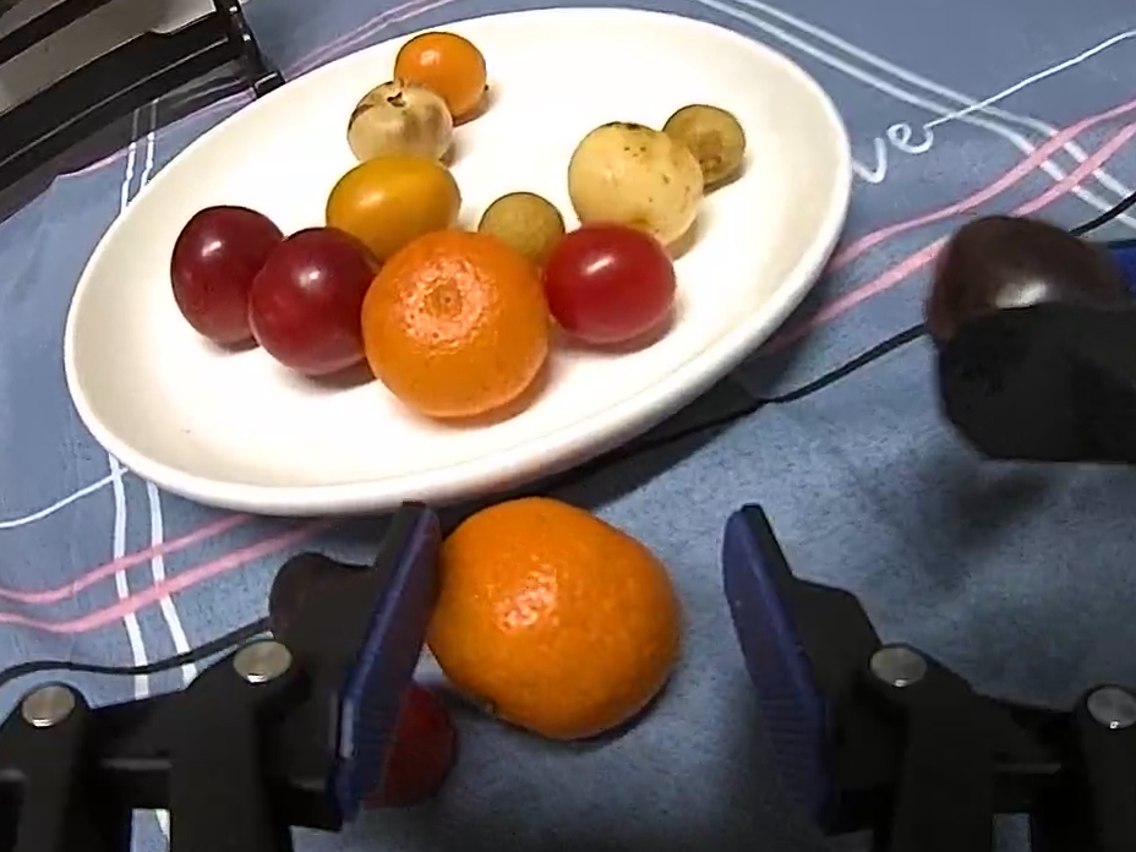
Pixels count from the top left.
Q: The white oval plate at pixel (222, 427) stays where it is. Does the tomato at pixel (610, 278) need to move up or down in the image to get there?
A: down
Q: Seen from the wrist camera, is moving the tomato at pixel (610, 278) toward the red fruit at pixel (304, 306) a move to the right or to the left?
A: left
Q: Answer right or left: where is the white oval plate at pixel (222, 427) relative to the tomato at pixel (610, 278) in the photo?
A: left
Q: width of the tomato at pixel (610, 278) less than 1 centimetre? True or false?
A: False.
